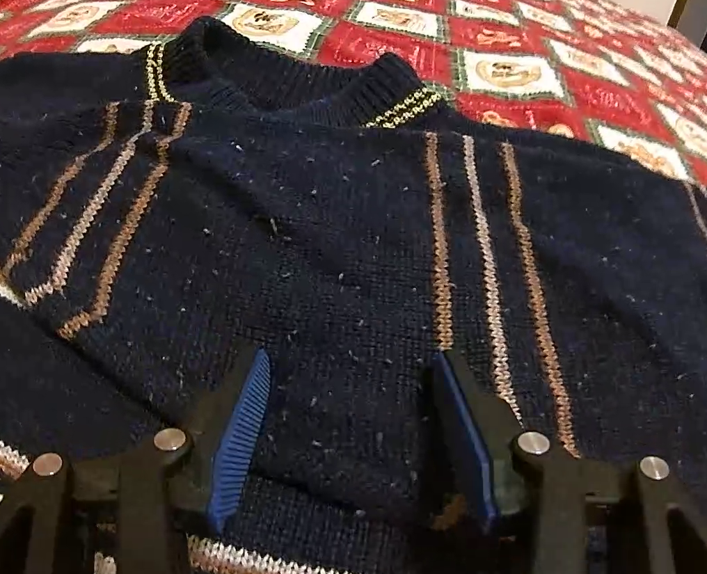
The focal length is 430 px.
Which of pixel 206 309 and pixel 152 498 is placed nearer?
pixel 152 498

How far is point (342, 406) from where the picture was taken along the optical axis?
11.1cm

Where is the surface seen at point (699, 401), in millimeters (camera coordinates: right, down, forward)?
(116, 41, 105)

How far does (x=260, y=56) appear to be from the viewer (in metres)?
0.223

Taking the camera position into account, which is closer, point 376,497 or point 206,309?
point 376,497

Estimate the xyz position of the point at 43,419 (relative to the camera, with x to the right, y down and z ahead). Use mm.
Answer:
(-87, 40, 94)

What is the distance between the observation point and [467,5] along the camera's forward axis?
40.2 centimetres

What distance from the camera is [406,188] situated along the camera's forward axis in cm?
16.3

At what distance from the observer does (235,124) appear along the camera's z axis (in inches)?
6.72

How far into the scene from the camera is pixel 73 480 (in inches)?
2.55

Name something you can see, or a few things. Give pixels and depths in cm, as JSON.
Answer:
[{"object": "red checked bedspread", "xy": [552, 13], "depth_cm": 47.7}]

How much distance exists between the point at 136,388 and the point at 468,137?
6.46 inches

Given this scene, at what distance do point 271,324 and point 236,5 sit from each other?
1.002 feet

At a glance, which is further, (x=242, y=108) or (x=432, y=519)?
(x=242, y=108)

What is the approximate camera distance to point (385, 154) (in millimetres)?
173

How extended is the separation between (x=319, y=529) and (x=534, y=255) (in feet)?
0.383

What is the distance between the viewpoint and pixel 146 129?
167mm

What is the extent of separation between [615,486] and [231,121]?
0.609 ft
